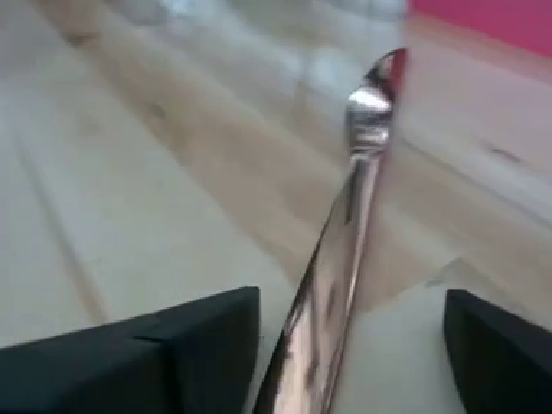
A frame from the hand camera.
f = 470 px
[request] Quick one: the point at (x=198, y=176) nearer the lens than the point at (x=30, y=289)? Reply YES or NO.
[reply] NO
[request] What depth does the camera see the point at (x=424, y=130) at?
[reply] It's about 14.5 cm away.
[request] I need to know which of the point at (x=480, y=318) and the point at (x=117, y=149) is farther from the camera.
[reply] Farther: the point at (x=117, y=149)
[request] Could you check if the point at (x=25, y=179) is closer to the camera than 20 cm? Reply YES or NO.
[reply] YES
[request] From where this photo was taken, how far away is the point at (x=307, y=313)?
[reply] Depth: 8.7 cm.
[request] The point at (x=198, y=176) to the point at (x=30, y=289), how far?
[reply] ~4.9 cm
